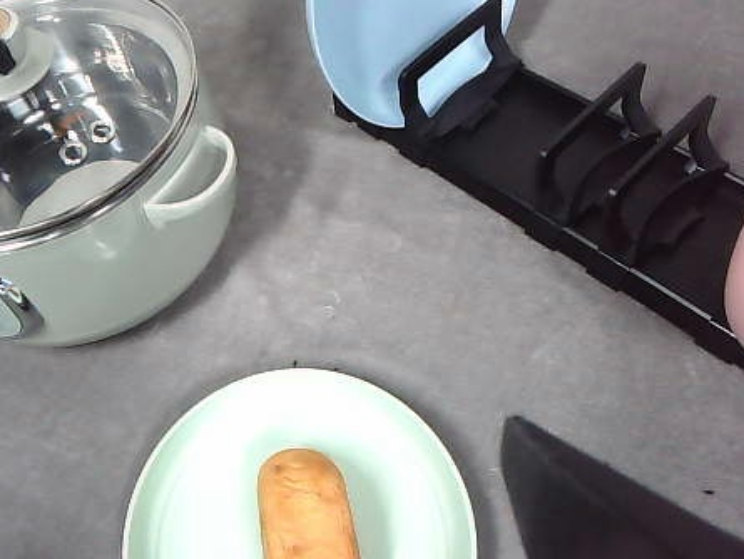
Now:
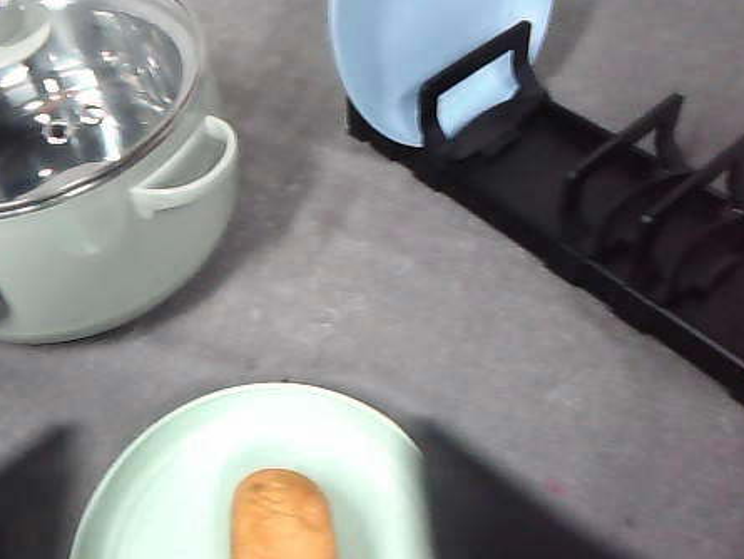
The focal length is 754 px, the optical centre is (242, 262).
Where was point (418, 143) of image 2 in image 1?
[401, 123]
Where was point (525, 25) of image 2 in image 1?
[496, 1]
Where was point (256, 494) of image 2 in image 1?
[278, 475]
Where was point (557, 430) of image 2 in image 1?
[542, 388]
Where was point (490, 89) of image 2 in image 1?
[466, 62]
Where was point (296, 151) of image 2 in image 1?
[287, 137]
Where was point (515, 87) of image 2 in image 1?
[490, 58]
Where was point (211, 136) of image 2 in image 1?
[211, 146]
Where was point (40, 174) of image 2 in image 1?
[49, 183]
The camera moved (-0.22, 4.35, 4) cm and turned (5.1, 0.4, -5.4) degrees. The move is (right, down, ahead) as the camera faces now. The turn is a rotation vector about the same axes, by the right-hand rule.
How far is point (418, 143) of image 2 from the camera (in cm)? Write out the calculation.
Match in image 1: (401, 123)
Lens distortion: small
Corrected for the turn = (401, 123) rotated by (-5.1, -0.4, 5.4) degrees = (403, 207)
Parallax in y = 207 - 143 = 64 px
Pixels from centre = 207 - 262 = -55 px
Depth = (focal length × move down - pixels from centre × move ahead) / parallax = (754 × 4.35 - (-55) × 4) / 64 = (3279.9 - (-220)) / 64 = 3499.9 / 64 = 54.7 cm
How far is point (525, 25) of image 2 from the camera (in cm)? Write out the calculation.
Match in image 1: (496, 1)
Lens distortion: small
Corrected for the turn = (496, 1) rotated by (-5.1, -0.4, 5.4) degrees = (504, 98)
Parallax in y = 98 - 25 = 73 px
Pixels from centre = 98 - 262 = -164 px
Depth = (focal length × move down - pixels from centre × move ahead) / parallax = (754 × 4.35 - (-164) × 4) / 73 = (3279.9 - (-656)) / 73 = 3935.9 / 73 = 53.9 cm
